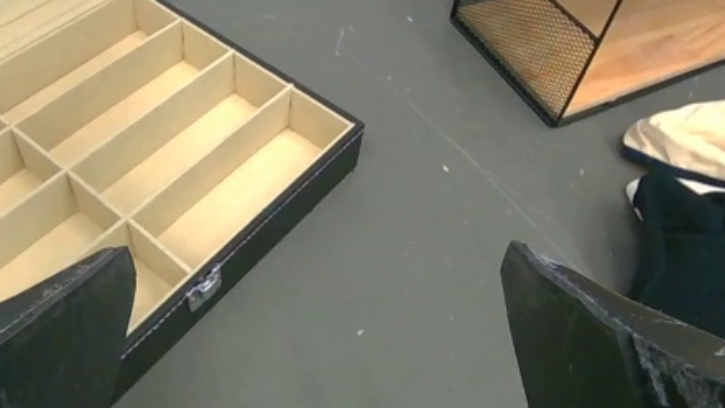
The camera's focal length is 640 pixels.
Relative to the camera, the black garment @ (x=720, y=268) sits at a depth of 16.7 inches.
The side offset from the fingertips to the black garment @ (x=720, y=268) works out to 10.6 inches right.
